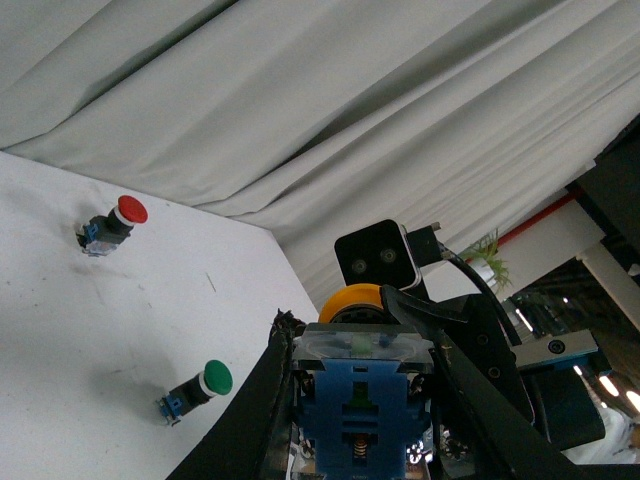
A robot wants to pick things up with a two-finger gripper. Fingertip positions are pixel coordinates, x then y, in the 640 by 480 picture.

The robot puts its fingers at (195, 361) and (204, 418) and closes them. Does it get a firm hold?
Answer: Yes

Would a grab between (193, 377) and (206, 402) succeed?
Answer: No

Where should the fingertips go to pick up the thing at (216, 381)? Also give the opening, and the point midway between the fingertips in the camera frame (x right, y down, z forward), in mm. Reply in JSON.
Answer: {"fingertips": [[185, 364], [213, 415]], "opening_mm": 61, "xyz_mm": [-128, 152, 419]}

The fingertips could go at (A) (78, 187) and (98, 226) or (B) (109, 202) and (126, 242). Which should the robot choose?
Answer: B

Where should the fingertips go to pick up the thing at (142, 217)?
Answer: [[98, 203], [135, 240]]

